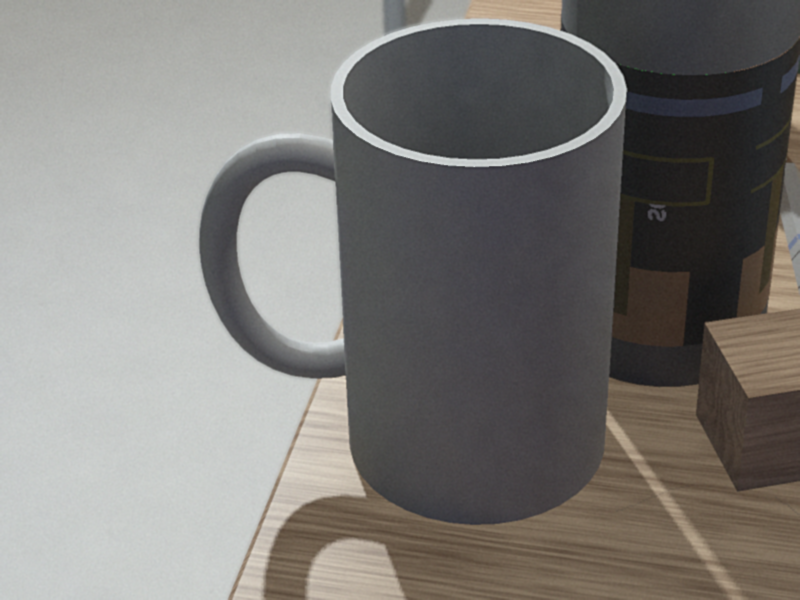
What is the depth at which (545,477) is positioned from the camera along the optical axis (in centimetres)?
45.7

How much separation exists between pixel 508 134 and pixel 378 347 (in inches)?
2.81

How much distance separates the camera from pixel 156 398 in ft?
5.522

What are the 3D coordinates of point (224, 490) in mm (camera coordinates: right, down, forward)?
(-157, 171, 1577)

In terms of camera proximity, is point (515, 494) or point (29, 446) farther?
point (29, 446)

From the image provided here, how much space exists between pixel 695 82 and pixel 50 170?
64.74 inches

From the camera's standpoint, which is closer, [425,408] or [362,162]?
[362,162]

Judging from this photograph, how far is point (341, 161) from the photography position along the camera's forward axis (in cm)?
42.1

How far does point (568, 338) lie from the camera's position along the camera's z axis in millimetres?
434

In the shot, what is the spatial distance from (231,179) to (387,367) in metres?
0.061

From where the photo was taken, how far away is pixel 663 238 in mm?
475

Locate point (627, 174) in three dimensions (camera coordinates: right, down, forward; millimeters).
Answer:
(60, -33, 467)

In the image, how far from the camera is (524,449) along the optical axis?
0.448 m

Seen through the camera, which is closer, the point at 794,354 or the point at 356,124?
the point at 356,124

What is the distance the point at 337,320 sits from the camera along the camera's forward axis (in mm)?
1775

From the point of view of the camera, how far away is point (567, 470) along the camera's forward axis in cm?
46.1

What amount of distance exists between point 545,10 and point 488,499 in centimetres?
29.1
